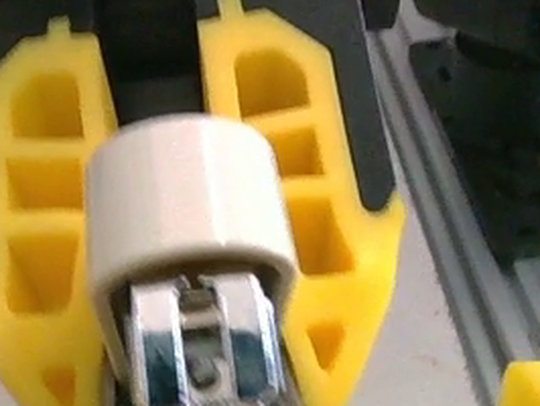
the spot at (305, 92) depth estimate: 4.7 inches
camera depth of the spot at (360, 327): 4.5 inches
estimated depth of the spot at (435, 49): 21.2 inches
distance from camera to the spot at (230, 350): 3.1 inches
